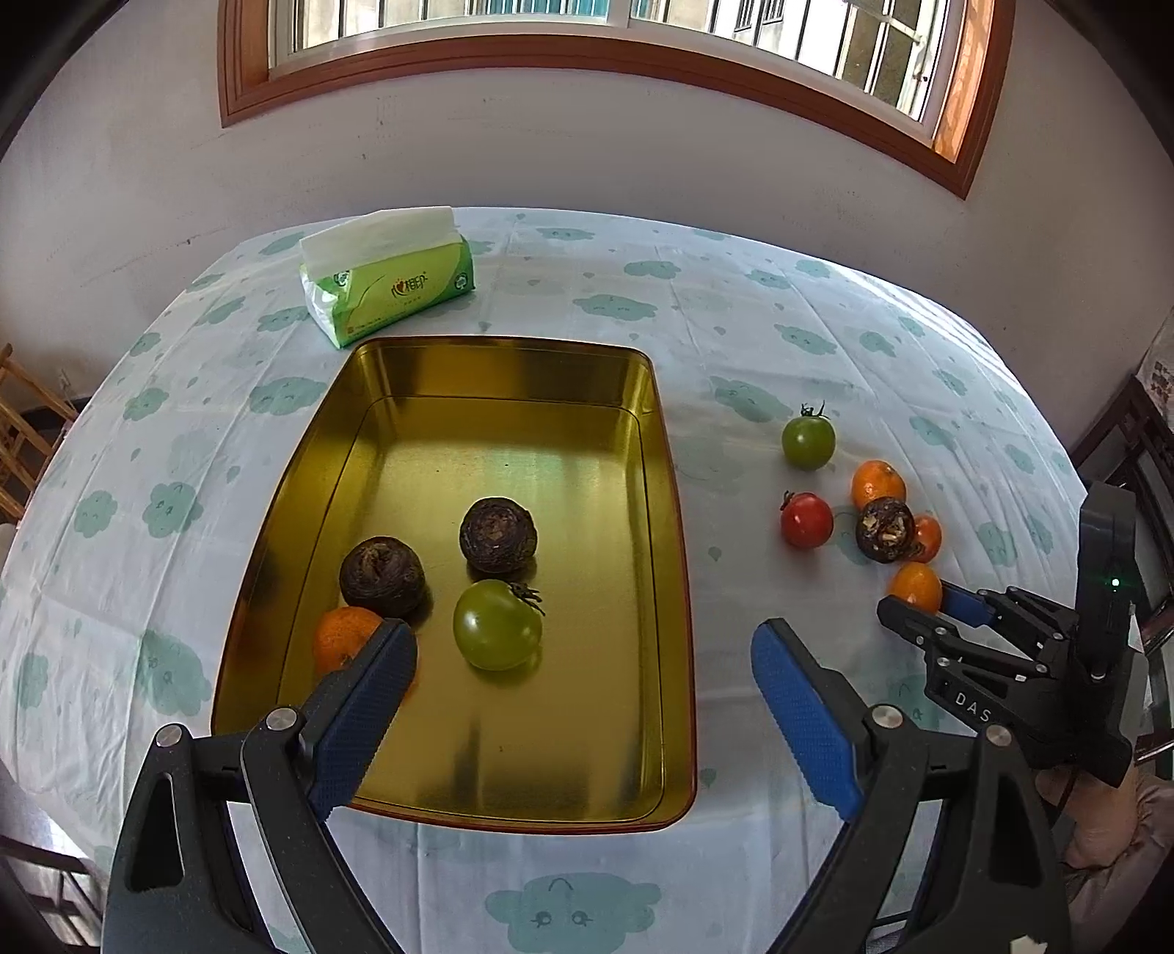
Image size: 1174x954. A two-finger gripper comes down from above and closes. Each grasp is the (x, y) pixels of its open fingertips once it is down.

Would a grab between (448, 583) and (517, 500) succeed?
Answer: Yes

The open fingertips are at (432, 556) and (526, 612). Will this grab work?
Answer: No

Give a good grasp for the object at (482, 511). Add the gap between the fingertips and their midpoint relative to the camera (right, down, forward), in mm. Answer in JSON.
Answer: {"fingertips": [[440, 553], [556, 539]], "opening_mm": 58, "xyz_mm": [-41, 23, 216]}

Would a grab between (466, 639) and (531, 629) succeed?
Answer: No

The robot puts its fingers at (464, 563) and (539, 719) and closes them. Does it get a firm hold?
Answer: Yes

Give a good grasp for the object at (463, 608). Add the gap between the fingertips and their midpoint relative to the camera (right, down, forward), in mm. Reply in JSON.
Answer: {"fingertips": [[434, 647], [562, 622]], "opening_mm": 58, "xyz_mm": [-37, 59, 187]}

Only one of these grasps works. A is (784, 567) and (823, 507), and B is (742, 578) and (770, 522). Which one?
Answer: A

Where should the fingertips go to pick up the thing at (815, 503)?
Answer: [[748, 487], [851, 564]]

